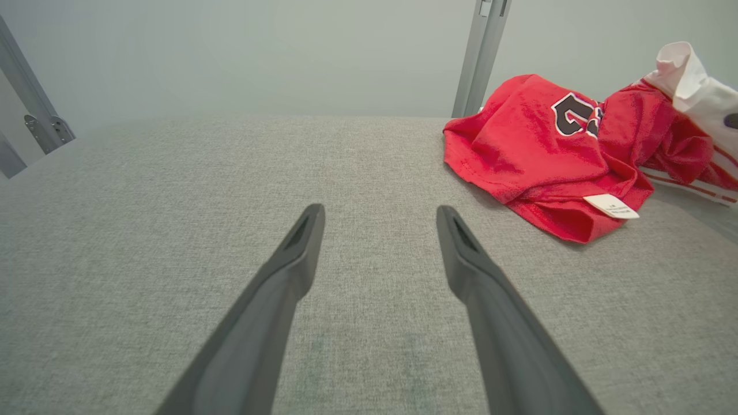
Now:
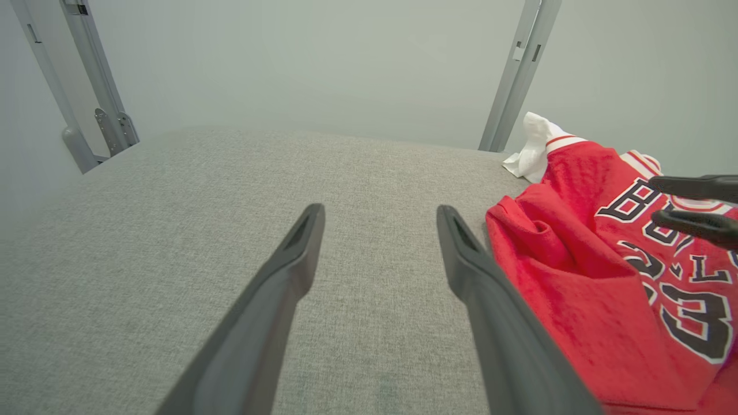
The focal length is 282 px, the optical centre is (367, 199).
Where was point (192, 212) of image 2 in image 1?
[102, 227]
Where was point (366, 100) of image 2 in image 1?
[326, 73]
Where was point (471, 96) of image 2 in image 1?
[438, 59]
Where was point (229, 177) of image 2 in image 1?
[153, 178]
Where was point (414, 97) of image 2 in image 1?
[377, 66]
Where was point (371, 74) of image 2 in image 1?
[327, 44]
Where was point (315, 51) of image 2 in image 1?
[260, 22]
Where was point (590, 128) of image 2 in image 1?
[565, 83]
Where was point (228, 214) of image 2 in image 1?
[147, 224]
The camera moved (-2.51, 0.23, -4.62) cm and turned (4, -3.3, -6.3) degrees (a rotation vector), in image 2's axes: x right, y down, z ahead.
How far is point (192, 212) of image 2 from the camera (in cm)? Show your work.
Match in image 1: (102, 227)
Lens distortion: too large to triangulate
Depth by eye ≈ 26.0 cm
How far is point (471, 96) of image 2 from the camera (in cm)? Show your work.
Match in image 1: (438, 59)
Lens distortion: small
Without the rotation = (438, 59) rotated by (-4, 3.3, 6.3) degrees = (467, 90)
Disparity in y = 90 - 96 = -6 px, too small to triangulate
Depth by eye ≈ 67.4 cm
